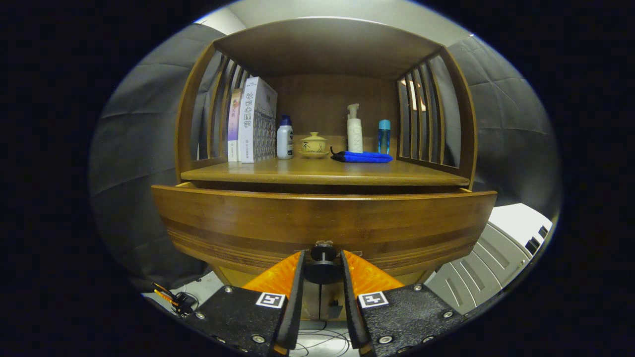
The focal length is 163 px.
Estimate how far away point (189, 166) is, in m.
0.233
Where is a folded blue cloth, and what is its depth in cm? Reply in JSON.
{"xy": [362, 157], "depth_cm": 37.8}
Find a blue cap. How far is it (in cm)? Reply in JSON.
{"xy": [285, 121], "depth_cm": 39.3}
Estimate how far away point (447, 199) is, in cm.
14.7
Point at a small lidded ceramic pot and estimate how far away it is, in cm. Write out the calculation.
Location: (313, 145)
Edges: (301, 145), (326, 145)
Size in pixels = 326 - 301 = 25 px
Physical size ≈ 6.8 cm
Depth = focal length * physical size / size in pixels = 163 * 6.8 / 25 = 44.3 cm
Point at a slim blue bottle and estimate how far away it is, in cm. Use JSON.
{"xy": [384, 137], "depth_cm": 43.5}
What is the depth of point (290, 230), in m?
0.158
